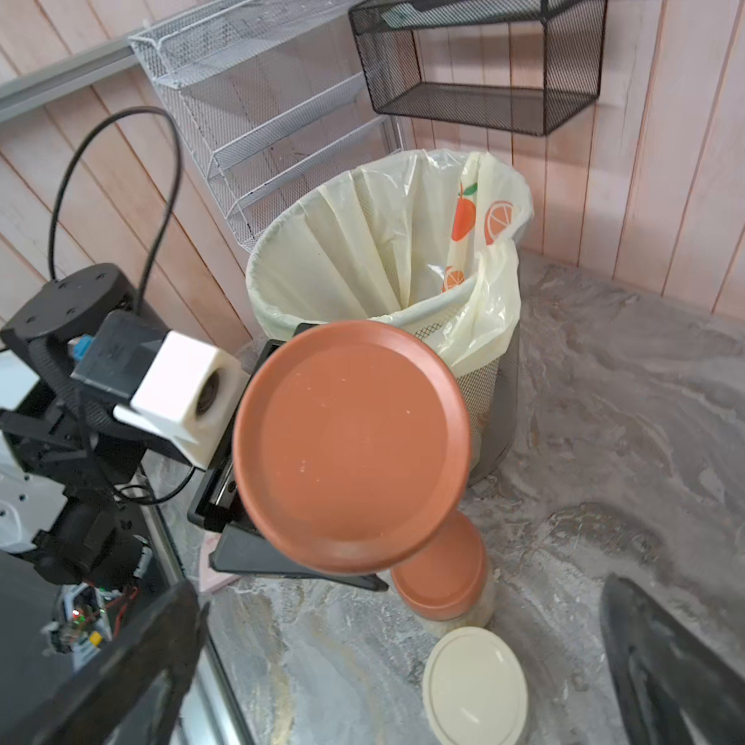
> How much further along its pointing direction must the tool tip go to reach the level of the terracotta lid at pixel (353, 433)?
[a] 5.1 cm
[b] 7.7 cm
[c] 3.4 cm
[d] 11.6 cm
[a]
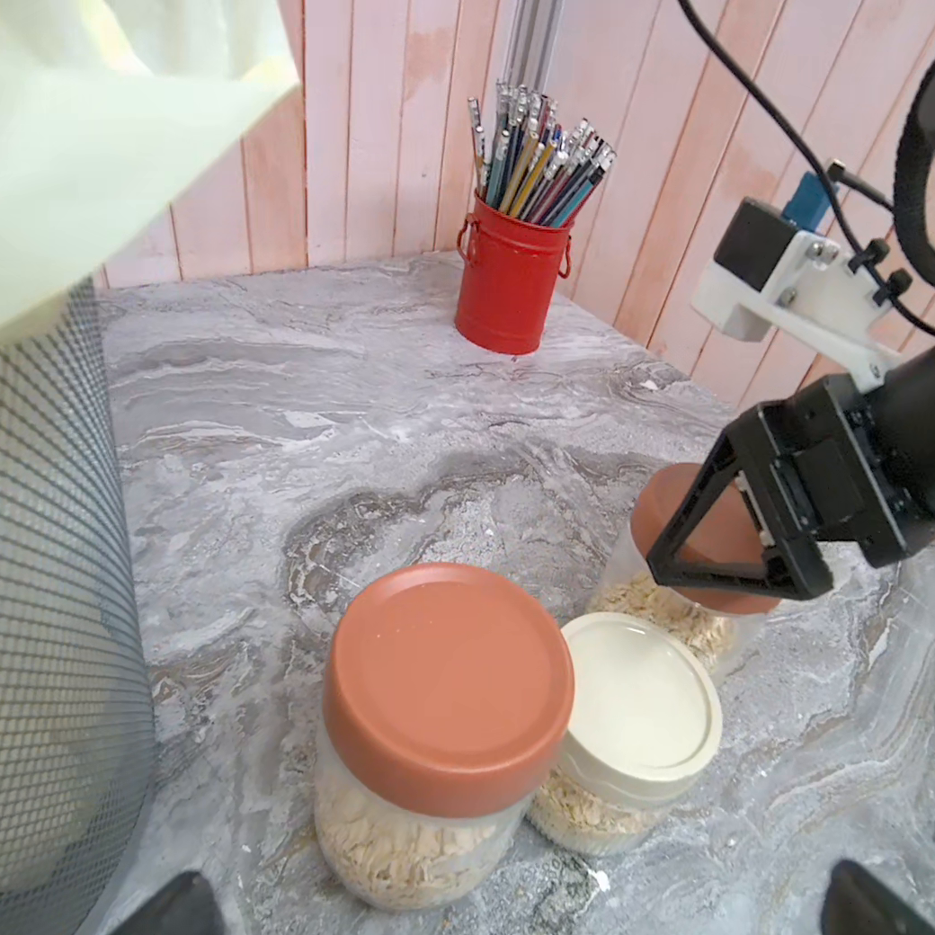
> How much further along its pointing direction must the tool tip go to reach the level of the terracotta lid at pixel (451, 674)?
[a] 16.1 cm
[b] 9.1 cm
[b]
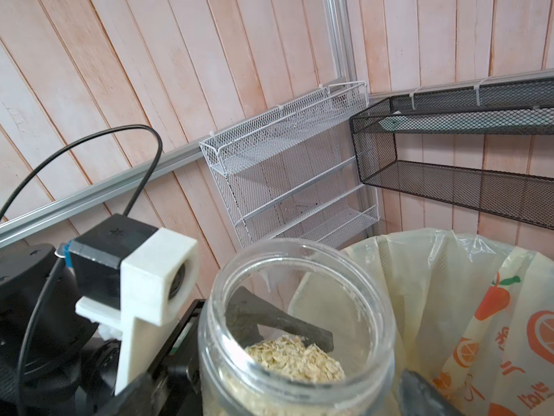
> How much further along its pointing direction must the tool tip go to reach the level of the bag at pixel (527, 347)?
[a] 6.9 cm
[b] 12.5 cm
[b]
